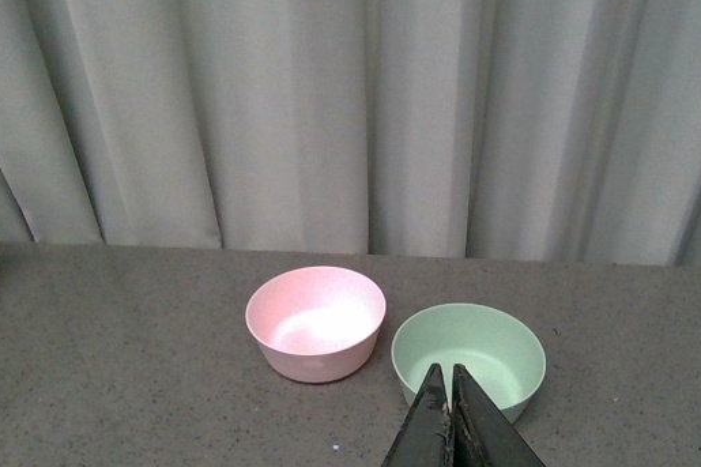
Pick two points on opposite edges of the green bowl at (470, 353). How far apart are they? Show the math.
True size ≈ 12.1 cm
Edges: (391, 344), (545, 373)
Size in the image = √((545 − 391)² + (373 − 344)²) = 157 px
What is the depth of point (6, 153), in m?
0.565
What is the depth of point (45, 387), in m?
0.452
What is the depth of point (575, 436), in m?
0.413
